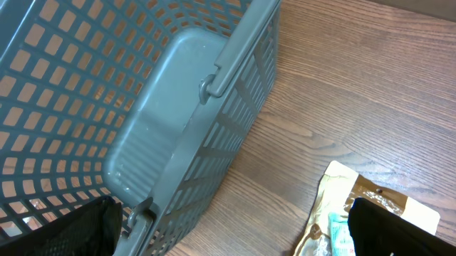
Query: Which way should I jog the tool to line it up with the grey plastic lattice basket at (x=178, y=107), left or right?
Result: Left
Query: If the hand keeps moving straight where it points, how far until the fingertips are level with the grey plastic lattice basket at (x=178, y=107)? A rough figure will do.
Result: Around 354 millimetres
